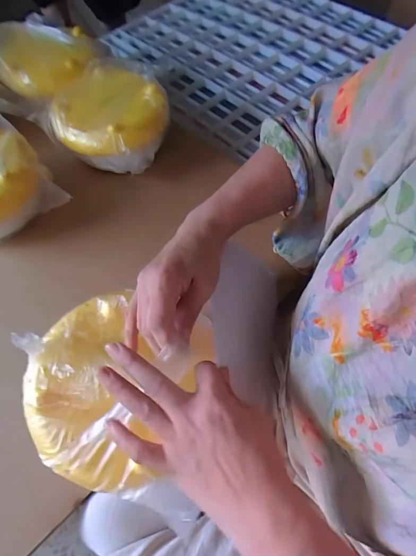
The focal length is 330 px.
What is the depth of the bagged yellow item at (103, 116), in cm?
53.8
